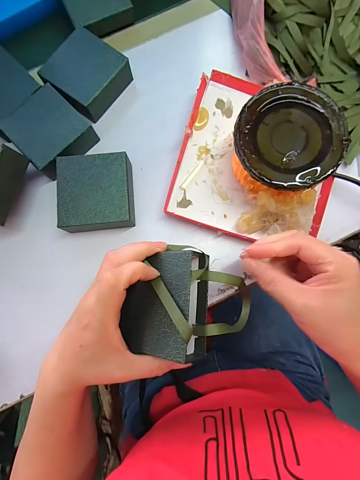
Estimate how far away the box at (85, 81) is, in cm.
34.6
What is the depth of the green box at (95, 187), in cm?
31.3
